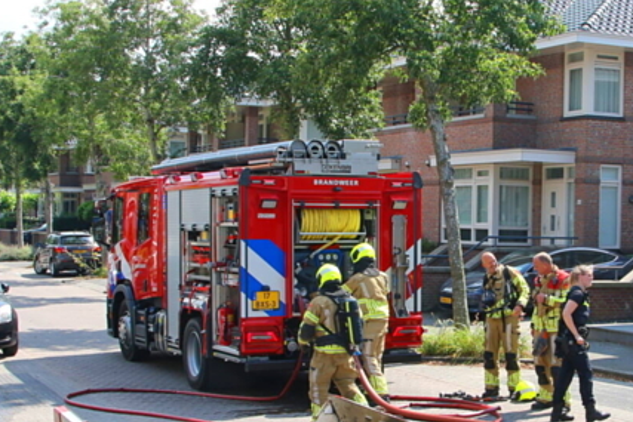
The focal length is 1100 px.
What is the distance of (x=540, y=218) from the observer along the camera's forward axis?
2801cm

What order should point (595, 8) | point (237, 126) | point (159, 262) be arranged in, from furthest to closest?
point (237, 126), point (595, 8), point (159, 262)

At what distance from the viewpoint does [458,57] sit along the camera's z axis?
661 inches

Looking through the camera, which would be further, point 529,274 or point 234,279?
point 529,274

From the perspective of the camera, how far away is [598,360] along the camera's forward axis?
15.0 m

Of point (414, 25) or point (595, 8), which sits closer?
point (414, 25)

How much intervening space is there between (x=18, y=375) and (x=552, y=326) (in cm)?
761

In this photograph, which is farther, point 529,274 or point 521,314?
point 529,274

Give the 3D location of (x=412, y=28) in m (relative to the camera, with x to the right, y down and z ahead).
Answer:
(1.46, -2.74, 16.52)

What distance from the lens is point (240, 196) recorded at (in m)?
12.0

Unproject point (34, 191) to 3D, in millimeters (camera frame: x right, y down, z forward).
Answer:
(-19397, -1289, 79254)

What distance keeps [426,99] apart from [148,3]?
14.6m

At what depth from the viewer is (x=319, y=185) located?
40.4ft

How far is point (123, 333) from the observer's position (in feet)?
53.7

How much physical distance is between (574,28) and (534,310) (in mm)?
16692

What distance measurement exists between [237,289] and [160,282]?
9.44 ft

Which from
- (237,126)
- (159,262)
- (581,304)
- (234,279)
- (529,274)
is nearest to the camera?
(581,304)

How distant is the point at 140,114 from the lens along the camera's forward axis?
31.3m

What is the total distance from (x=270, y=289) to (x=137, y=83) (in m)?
19.3

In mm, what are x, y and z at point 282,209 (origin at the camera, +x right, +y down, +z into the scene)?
(-359, -14, 12088)

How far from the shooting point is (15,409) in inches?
496

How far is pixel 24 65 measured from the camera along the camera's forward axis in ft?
159

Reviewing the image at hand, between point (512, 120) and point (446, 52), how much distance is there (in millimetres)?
11566
